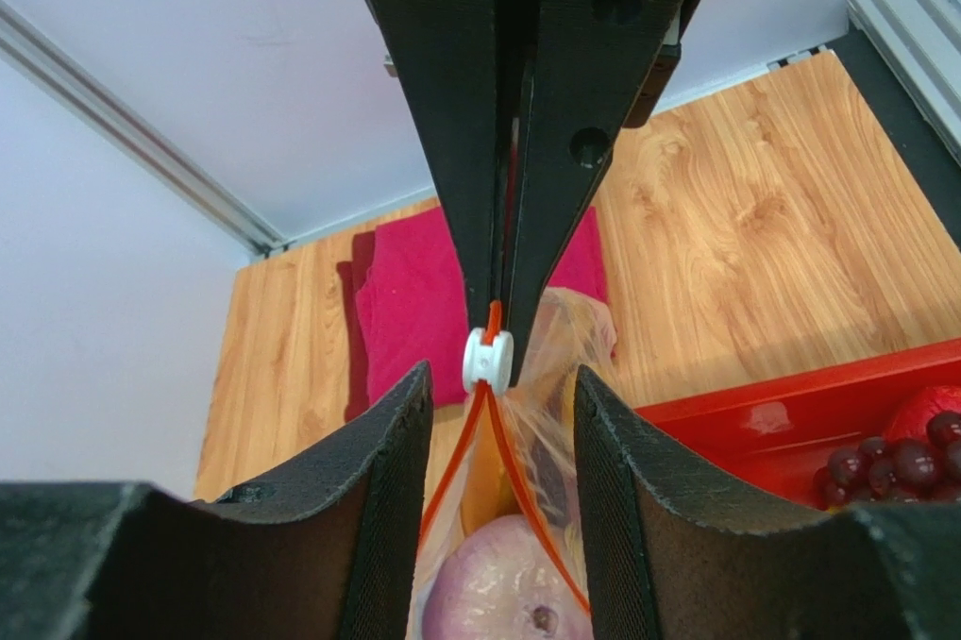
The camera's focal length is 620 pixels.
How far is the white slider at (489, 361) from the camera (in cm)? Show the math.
Physical size ≈ 1.2 cm
Opposite edges: (464, 360), (512, 363)
Size in pixels = √((512 - 464)² + (363 - 360)²) = 48 px
Distance from the camera = focal length × physical size / size in pixels = 620 × 1.2 / 48 = 15.5 cm
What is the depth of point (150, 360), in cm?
61.1
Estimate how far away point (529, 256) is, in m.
0.146
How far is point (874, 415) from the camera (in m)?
0.379
